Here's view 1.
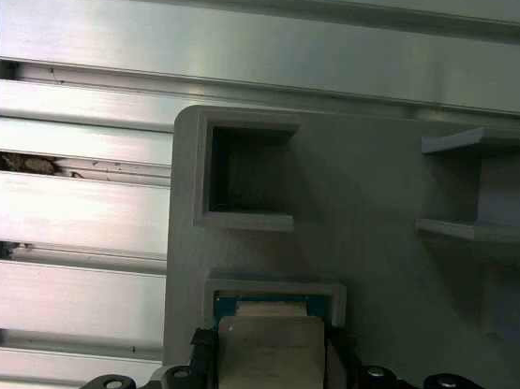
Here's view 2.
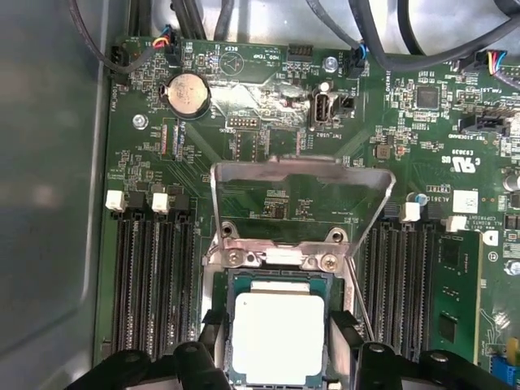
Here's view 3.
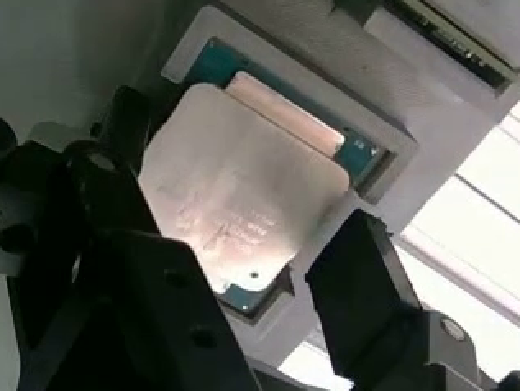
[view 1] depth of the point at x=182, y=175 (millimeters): 157
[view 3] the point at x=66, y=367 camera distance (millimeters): 93
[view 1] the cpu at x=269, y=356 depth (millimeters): 140
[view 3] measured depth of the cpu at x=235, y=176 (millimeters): 143
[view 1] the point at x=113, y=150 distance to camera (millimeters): 162
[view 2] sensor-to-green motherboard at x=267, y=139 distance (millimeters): 166
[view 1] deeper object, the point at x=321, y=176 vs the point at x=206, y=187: point at x=321, y=176
